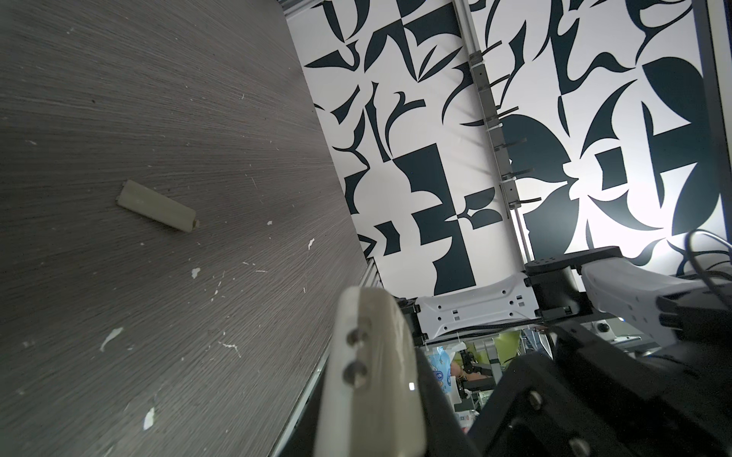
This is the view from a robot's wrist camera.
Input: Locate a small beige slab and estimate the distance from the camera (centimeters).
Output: (156,205), 22cm
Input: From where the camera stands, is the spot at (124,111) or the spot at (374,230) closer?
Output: Depth-wise, of the spot at (124,111) and the spot at (374,230), the nearer is the spot at (124,111).
